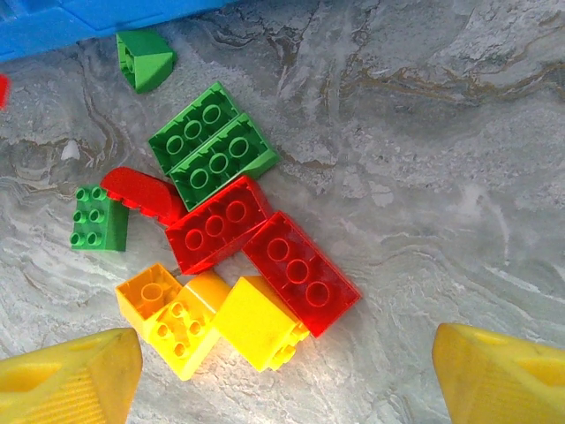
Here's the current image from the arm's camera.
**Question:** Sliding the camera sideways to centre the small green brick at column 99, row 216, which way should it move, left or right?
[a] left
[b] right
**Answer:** a

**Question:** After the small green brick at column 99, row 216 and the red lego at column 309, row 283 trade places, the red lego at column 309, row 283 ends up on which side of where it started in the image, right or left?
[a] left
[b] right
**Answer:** a

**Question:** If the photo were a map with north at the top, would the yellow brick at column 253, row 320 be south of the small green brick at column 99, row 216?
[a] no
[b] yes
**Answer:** b

